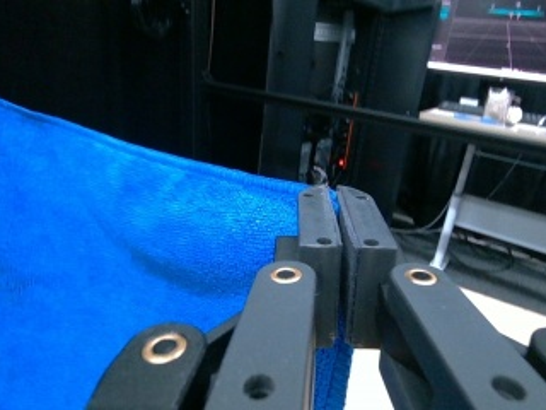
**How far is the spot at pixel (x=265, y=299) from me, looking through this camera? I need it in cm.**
The depth is 6.5 centimetres.

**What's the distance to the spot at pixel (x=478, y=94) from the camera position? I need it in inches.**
66.6 inches from the camera.

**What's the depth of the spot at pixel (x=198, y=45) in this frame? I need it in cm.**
It's about 140.8 centimetres away.

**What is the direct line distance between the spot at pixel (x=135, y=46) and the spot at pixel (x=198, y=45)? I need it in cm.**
Straight line: 23.0 centimetres.

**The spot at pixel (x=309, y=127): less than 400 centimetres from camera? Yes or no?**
yes

